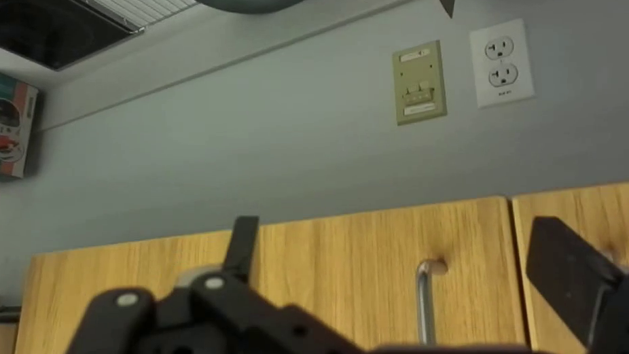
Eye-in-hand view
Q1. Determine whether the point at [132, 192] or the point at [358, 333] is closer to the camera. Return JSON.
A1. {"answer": "point at [358, 333]"}

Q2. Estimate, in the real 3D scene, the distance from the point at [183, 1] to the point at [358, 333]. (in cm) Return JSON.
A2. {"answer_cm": 79.7}

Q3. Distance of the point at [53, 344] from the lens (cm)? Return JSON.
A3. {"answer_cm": 44.5}

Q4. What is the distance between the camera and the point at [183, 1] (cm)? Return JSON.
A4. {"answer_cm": 91.8}

